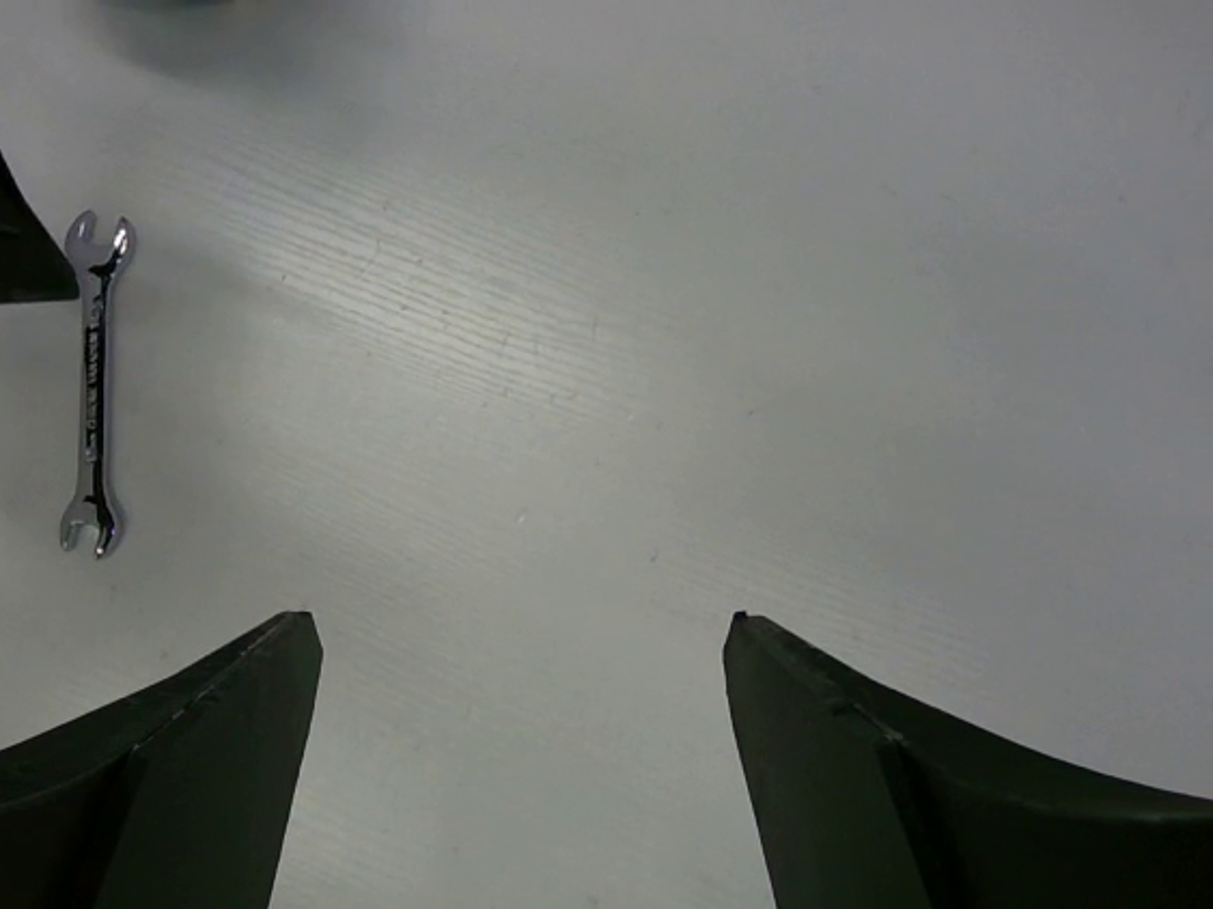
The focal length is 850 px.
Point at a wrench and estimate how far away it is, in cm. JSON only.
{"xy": [100, 263], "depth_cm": 36.2}
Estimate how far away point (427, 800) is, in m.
0.32
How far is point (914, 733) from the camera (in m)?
0.09
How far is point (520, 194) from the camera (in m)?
0.35
